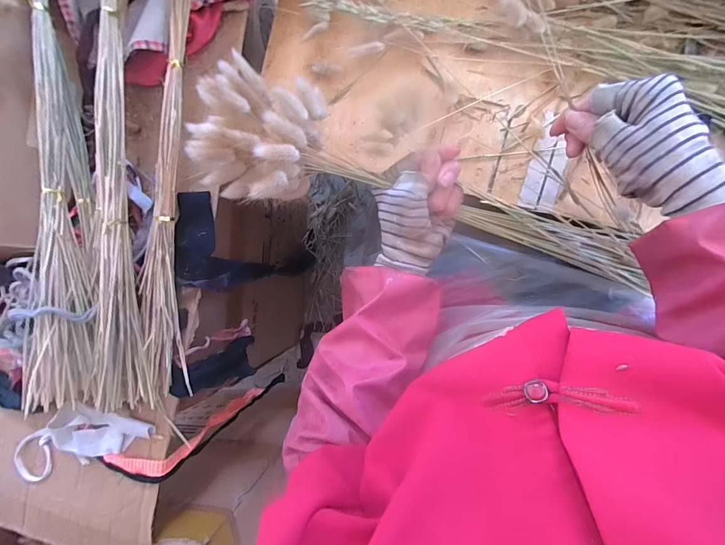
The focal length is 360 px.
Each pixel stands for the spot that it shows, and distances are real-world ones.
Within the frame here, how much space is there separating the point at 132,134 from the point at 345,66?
263 mm

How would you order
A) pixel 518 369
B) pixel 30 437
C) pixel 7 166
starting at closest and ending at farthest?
pixel 518 369 → pixel 7 166 → pixel 30 437

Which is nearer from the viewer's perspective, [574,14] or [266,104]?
[266,104]

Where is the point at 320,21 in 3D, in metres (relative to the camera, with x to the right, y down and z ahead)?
(-0.047, -0.280, 0.397)

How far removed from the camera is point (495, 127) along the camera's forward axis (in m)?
0.392

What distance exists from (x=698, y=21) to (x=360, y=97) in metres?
0.335

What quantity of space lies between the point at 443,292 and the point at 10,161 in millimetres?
492

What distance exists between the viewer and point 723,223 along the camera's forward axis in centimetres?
23.5

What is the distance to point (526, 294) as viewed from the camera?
1.324ft

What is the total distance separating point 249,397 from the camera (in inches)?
25.27

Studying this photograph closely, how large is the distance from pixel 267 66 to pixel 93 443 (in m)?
0.494

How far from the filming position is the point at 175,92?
358 mm

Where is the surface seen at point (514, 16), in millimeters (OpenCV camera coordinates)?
(155, -260, 361)

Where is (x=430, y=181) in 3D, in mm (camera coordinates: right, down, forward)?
(62, -83, 323)

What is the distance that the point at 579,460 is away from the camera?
0.177 metres

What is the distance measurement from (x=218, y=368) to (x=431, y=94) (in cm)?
43.9

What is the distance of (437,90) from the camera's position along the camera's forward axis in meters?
0.397

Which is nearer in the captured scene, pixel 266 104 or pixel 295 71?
pixel 266 104

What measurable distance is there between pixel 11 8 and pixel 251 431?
0.701 metres

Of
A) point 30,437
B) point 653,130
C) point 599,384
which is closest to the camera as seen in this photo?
point 599,384

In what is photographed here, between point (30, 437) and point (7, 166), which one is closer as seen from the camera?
point (7, 166)

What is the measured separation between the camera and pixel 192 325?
41.5 cm

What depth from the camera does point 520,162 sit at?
0.387m
